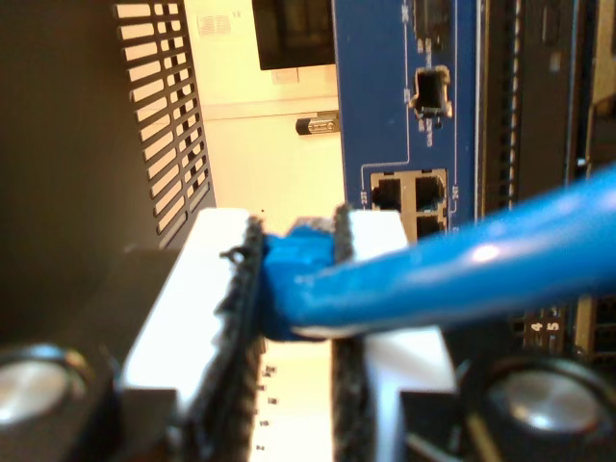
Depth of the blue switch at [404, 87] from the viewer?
19.3 cm, roughly.
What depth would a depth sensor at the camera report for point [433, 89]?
The depth is 19.3 cm.
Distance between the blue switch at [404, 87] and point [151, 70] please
Straight line: 32.2 cm.
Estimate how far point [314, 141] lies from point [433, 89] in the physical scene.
Somewhere around 212.4 cm.
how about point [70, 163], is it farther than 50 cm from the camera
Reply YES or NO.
NO.
